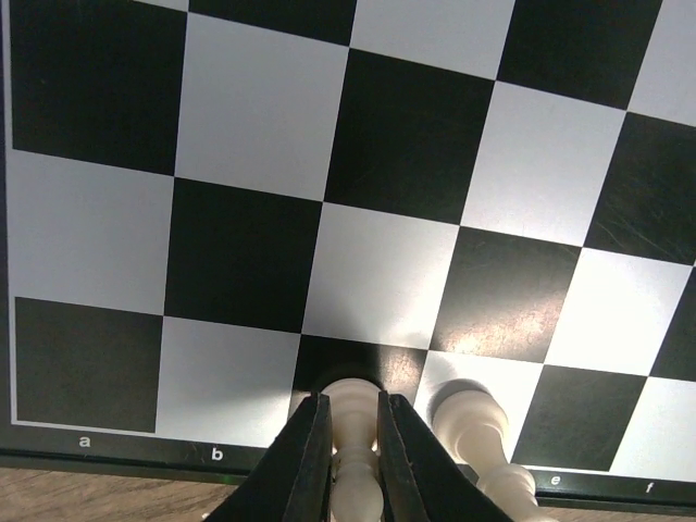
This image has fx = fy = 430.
| L/R of the board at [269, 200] w.r.t. gripper | left |
| the board vertical alignment error from the gripper's centerline, hand camera (cm; positive means up) | 5 |
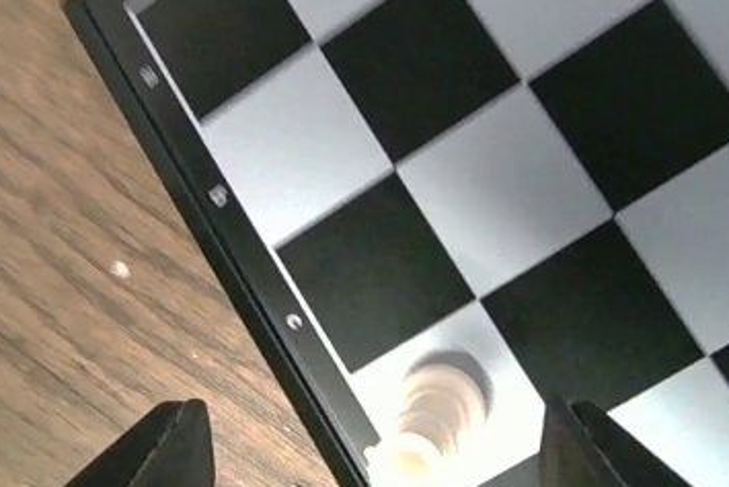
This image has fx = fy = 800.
| L/R of the board at [586, 66] w.r.t. gripper | right |
| the board at [586, 66] vertical alignment error from the gripper's centerline, hand camera (cm; count up as positive) | 2 |
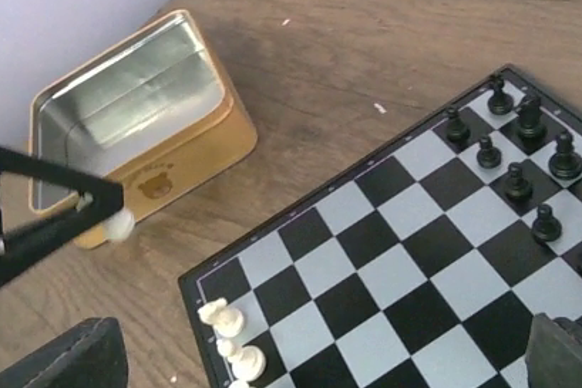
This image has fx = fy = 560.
| L/R of the chessboard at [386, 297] w.r.t. gripper | right |
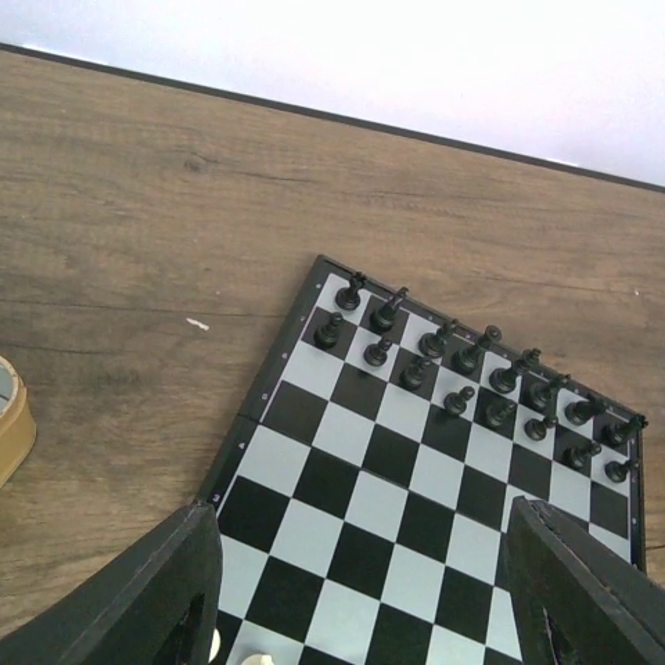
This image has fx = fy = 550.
| L/R of the chessboard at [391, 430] w.r.t. gripper | right |
